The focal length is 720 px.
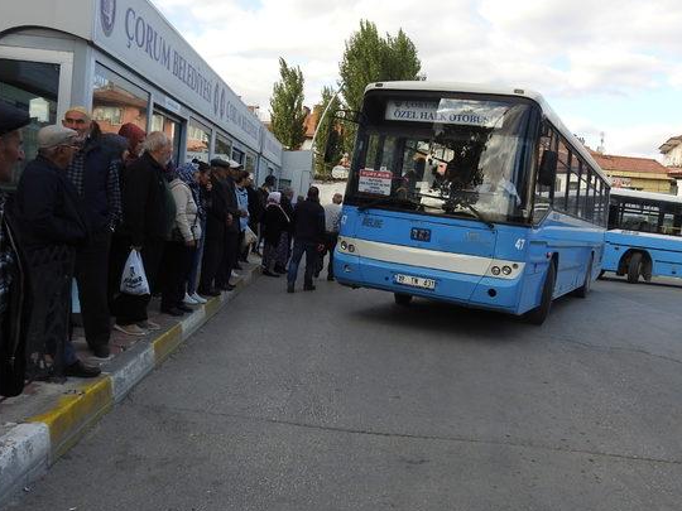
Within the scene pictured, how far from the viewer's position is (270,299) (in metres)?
11.0

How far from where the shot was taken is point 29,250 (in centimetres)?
448

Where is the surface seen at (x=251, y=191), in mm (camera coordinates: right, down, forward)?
(-1789, -1295, 14499)

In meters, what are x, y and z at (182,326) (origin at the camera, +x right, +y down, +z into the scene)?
(-1.61, 0.72, 7.36)

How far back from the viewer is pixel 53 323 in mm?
4670

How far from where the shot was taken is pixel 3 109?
2365 millimetres

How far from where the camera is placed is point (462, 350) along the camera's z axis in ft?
27.3

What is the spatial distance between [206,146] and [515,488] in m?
9.10

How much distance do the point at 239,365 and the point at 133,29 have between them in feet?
11.7

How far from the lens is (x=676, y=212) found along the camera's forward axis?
23318 mm

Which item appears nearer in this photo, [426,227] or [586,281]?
[426,227]

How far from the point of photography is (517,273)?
8518 mm

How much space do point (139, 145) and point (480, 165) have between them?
4.05 metres

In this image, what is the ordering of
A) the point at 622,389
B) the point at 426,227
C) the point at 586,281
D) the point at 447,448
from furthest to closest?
the point at 586,281
the point at 426,227
the point at 622,389
the point at 447,448

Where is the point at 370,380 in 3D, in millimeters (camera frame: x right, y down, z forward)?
(268, 1127, 6499)

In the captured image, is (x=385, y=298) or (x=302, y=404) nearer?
(x=302, y=404)

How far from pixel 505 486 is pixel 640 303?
13.1 metres

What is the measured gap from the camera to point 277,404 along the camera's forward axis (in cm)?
552

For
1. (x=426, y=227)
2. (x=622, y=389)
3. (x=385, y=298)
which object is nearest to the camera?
(x=622, y=389)

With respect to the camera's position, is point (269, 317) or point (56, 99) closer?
point (56, 99)

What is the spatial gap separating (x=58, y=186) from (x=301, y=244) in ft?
24.9

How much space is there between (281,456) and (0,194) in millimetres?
2524

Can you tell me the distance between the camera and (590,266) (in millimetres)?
15990
